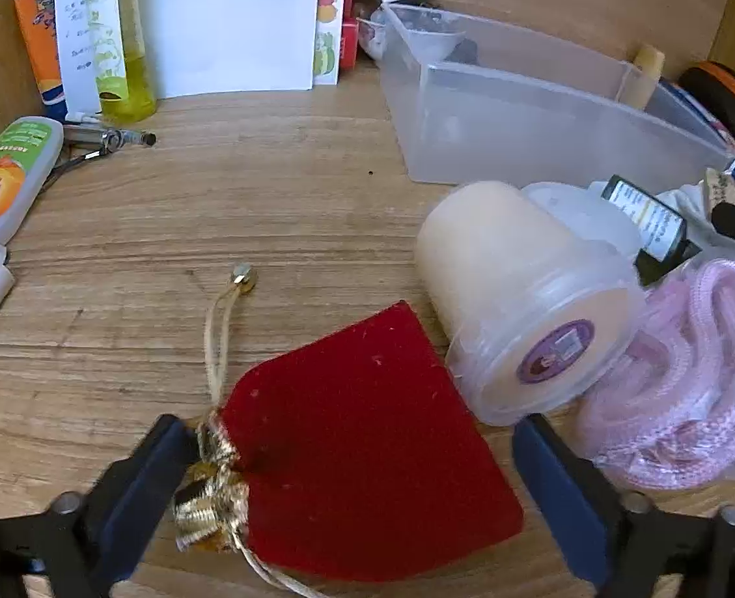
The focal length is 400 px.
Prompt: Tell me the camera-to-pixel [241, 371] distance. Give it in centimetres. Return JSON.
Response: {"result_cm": 13.5}

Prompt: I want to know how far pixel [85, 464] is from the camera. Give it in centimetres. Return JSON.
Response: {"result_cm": 10.3}

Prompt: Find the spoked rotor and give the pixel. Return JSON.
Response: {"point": null}

